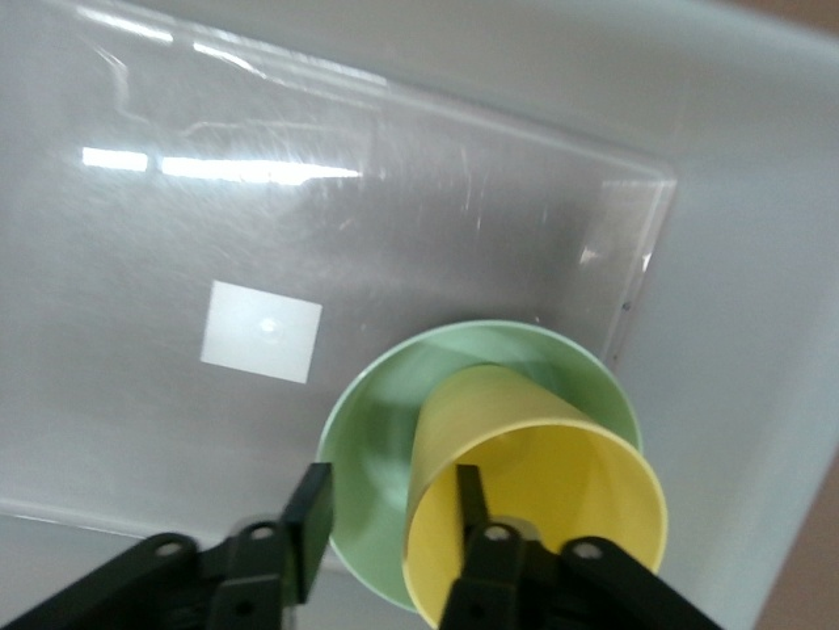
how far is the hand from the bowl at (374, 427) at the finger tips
My estimate: 0.054 meters.
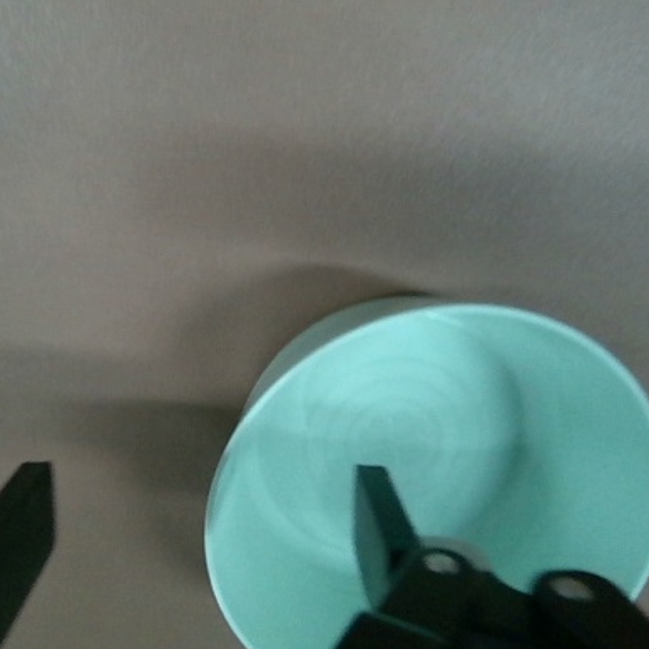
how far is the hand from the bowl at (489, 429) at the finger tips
My estimate: 0.091 meters.
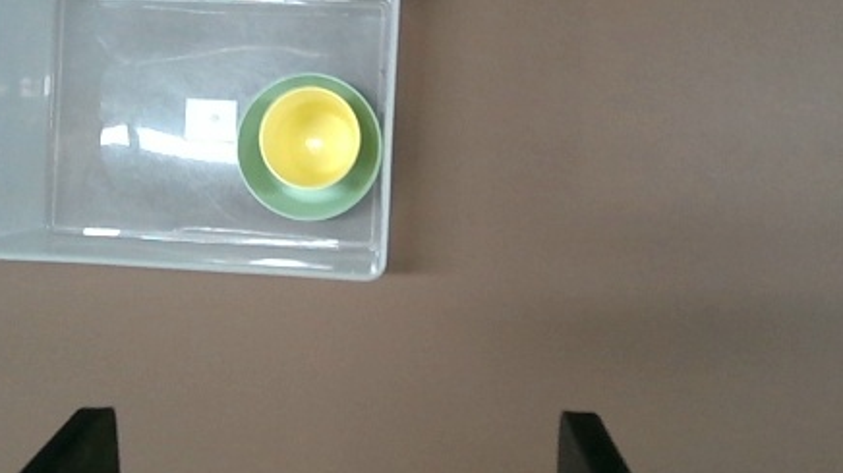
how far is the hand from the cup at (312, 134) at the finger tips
My estimate: 0.432 meters.
